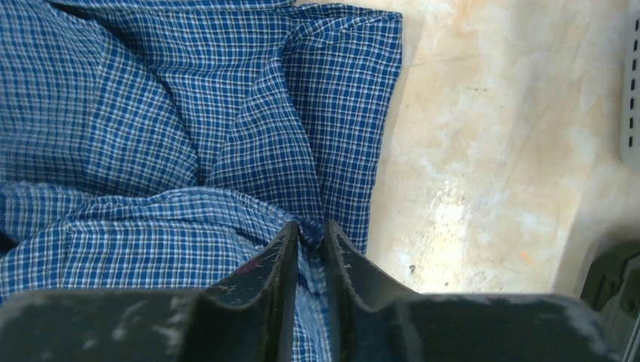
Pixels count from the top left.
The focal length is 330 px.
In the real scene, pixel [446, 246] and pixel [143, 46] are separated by 0.252 m, point to point.
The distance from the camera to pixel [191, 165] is 0.236 m.
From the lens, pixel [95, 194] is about 0.241 m away.
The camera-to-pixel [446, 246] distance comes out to 0.225 m.
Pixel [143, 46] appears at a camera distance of 0.225 m.
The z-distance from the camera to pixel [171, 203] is 0.207 m.
